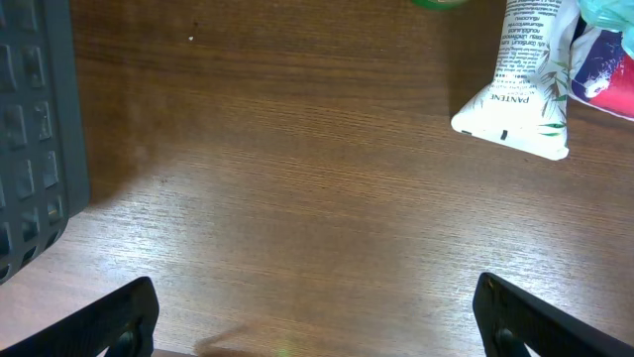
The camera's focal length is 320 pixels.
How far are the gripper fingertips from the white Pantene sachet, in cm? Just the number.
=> 18.3
